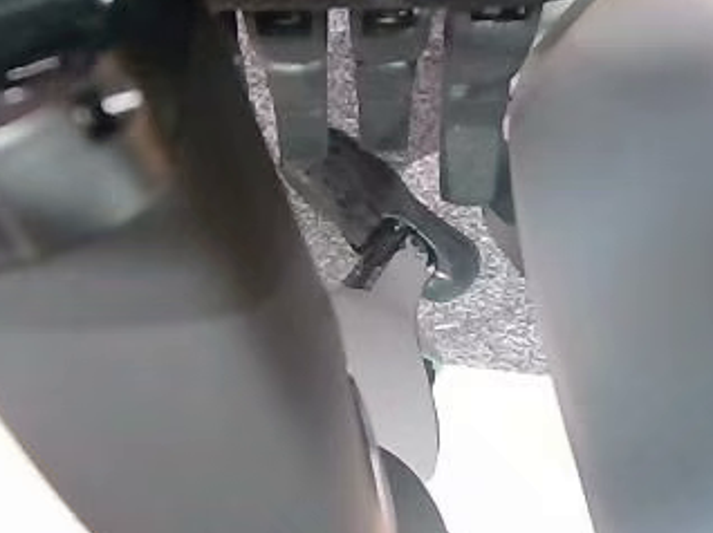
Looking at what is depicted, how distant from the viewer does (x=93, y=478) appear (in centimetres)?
8.8

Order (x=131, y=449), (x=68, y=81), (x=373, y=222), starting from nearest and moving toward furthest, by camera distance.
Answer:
(x=68, y=81)
(x=131, y=449)
(x=373, y=222)

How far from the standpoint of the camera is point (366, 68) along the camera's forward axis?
13.1 cm

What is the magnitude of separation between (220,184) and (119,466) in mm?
40

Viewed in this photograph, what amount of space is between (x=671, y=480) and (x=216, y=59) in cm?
8.9

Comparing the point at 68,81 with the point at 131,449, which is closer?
the point at 68,81

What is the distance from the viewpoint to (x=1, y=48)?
0.06 metres

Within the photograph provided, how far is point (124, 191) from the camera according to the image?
0.201ft

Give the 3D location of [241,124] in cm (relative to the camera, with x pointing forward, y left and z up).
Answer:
(7.4, 1.3, 1.6)

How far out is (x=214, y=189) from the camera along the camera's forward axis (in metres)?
0.07

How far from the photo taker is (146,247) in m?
0.07

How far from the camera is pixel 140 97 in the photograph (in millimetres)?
59

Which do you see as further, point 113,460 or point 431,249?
point 431,249

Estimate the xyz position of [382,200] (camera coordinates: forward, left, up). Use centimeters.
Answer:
(62.1, -2.2, 6.2)

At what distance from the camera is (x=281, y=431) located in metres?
0.09

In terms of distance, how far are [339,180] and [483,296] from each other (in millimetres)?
181

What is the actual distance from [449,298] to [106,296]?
2.002 ft

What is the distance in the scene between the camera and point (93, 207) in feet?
0.20

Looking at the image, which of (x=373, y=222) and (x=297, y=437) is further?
(x=373, y=222)

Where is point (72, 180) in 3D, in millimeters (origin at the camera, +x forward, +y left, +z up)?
(59, 25, 8)

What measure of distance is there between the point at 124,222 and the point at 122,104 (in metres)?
0.01

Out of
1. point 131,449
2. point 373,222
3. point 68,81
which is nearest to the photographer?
point 68,81
